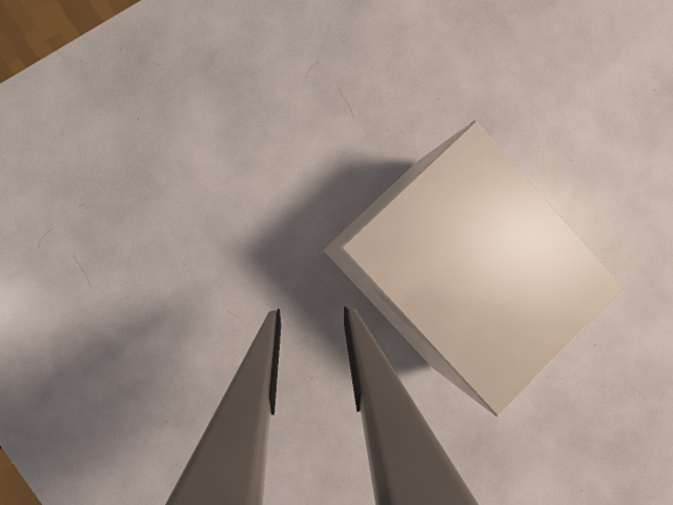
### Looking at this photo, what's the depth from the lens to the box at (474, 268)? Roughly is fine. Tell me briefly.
About 15 cm from the camera.

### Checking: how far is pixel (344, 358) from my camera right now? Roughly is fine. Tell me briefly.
Depth: 21 cm.

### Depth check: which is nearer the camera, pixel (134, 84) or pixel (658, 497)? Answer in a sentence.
It looks like pixel (134, 84) is nearer.

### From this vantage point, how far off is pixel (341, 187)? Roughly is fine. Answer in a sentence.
I'd say 21 cm.

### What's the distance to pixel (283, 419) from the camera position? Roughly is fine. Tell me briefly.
Approximately 20 cm.

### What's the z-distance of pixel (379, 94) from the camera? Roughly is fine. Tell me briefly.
21 cm or so.

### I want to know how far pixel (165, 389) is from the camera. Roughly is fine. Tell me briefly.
19 cm or so.

